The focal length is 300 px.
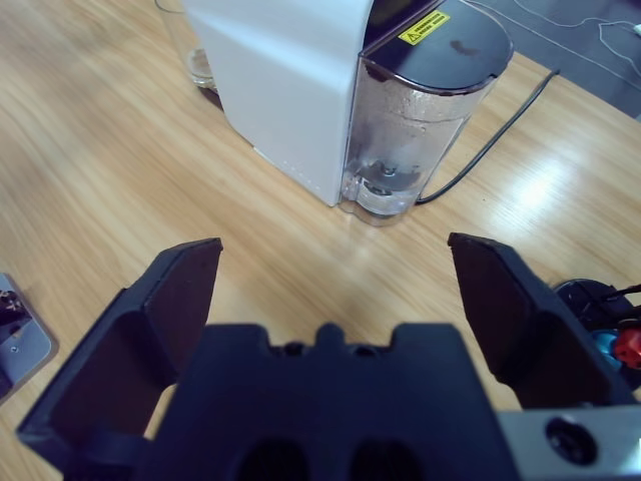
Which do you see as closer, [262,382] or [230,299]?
[262,382]

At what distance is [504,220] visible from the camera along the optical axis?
33.2 cm

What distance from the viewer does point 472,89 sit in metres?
0.170

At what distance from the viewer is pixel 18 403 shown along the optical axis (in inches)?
9.25

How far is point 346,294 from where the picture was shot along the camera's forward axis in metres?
0.288

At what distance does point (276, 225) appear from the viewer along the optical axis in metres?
0.313

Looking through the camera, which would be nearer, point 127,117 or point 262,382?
point 262,382

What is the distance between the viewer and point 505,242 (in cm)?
32.1

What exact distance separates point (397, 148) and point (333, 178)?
78 millimetres

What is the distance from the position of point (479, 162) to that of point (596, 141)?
181 mm

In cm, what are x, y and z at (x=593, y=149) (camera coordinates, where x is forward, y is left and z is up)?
(38.4, -34.9, 13.9)

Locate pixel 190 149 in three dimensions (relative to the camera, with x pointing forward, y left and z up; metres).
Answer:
(0.346, 0.160, 0.123)

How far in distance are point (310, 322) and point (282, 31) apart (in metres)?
0.226

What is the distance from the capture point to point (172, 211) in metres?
0.313

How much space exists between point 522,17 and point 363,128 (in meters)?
2.489

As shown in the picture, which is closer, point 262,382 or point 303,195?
point 262,382

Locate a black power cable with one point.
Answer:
(491,140)

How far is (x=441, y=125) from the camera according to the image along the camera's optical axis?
7.61 inches
